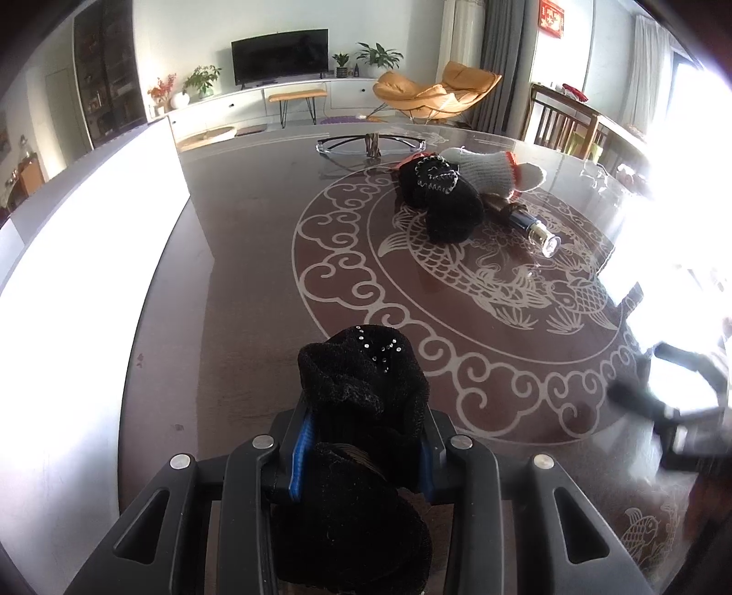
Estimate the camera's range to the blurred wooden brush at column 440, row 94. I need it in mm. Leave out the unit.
not in this picture
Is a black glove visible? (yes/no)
yes
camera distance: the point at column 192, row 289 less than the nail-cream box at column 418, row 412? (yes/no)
not in view
